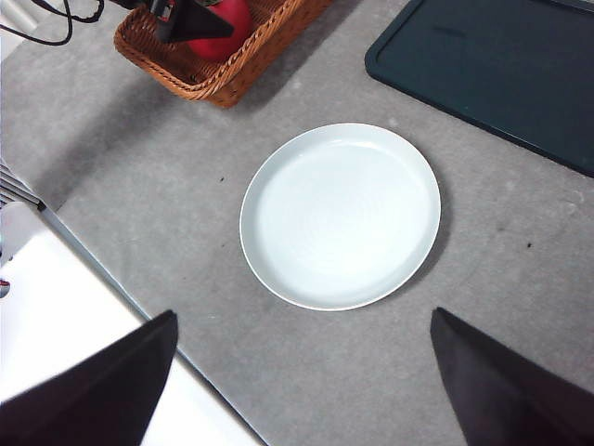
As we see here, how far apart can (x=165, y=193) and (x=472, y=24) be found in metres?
0.372

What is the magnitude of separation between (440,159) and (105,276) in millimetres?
368

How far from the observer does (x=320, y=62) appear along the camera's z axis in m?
0.478

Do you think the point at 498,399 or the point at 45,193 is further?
the point at 45,193

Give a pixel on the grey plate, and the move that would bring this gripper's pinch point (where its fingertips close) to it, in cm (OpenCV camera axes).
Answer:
[341,214], offset (3.3, -3.7, 27.0)

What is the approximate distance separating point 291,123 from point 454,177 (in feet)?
0.595

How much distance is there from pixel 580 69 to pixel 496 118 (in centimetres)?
8.8

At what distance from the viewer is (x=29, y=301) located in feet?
1.525

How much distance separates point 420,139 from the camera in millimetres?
403

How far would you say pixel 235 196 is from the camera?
44.1cm

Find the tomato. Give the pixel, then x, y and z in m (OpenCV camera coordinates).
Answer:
(233, 22), at (-0.079, -0.221, 0.467)

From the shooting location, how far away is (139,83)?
55.4 cm

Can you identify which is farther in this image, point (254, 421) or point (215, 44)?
point (215, 44)

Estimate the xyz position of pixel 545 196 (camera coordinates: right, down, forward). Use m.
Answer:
(0.200, -0.021, 0.350)

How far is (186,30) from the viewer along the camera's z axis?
1.402 ft

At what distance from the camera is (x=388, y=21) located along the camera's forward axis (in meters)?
0.471

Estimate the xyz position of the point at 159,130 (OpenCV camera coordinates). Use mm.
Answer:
(-176, -111, 510)

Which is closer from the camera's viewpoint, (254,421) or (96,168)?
(254,421)

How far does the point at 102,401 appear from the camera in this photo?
0.278 ft
